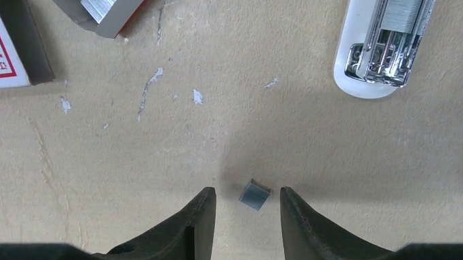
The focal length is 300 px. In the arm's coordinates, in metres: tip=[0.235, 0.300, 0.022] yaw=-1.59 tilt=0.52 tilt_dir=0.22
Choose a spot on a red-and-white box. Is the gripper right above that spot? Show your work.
Red-and-white box: at (1, 54)
Going straight down, the gripper lands at: (250, 185)
Error right in the picture ≈ -0.108 m
Error up in the picture ≈ 0.066 m
Picture right, in the arm's axes = (cos(yaw), sin(yaw)) = (cos(-1.59), sin(-1.59)) = (-0.019, -1.000)
Picture up, in the arm's axes = (-sin(yaw), cos(yaw)) = (1.000, -0.019)
Move = error right × picture right + error up × picture up = -0.108 × (-0.019, -1.000) + 0.066 × (1.000, -0.019) = (0.068, 0.107) m
Goal = tip + move = (0.235, 0.300) + (0.068, 0.107) = (0.303, 0.407) m
Length of the move = √(0.068² + 0.107²) = 0.127 m
Lined up (within 0.02 m)? 0.127 ≥ 0.02, so no
